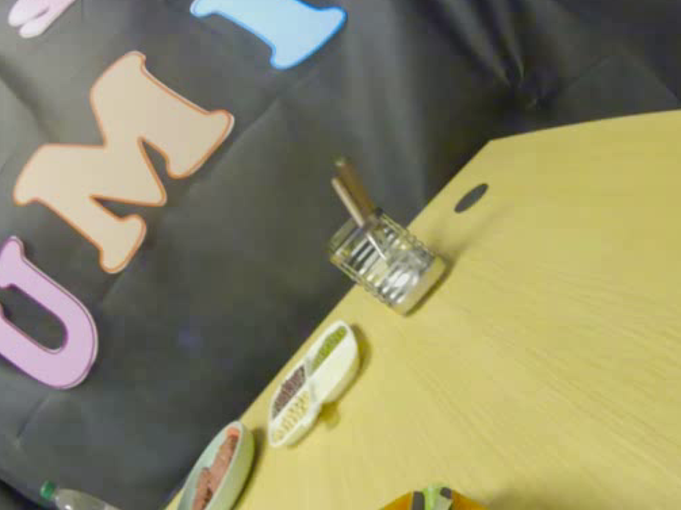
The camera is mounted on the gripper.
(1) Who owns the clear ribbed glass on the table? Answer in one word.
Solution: Unknown
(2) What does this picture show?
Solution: A tilted view of a light wooden table holding a clear ribbed container with a handled utensil in it, a divided dish of small pieces and a bowl of reddish food, in front of a dark backdrop with large pastel letters.
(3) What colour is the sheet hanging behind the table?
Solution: Black or dark grey
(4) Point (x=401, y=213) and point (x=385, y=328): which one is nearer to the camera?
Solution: Point (x=385, y=328) is closest.
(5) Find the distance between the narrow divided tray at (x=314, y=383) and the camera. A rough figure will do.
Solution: About 475 millimeters from the camera.
